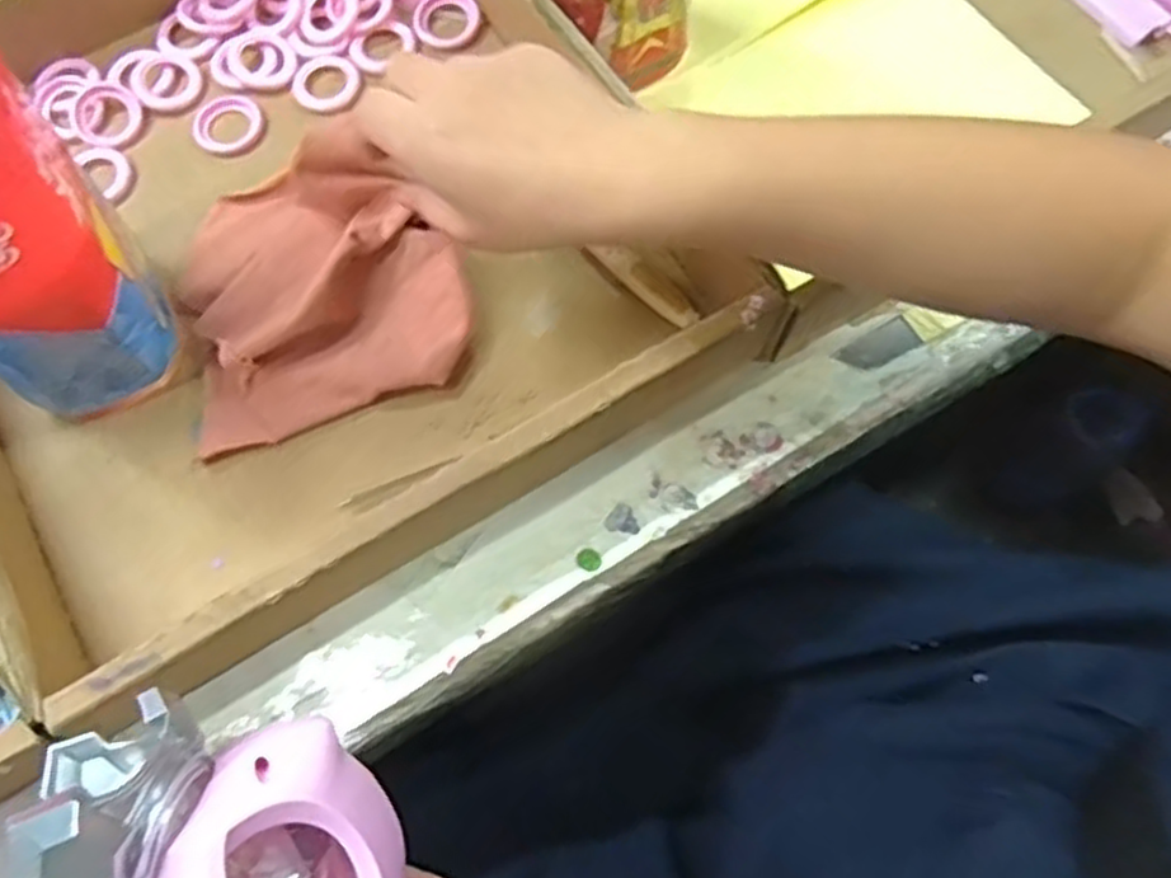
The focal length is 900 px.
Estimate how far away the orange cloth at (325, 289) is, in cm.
43.1
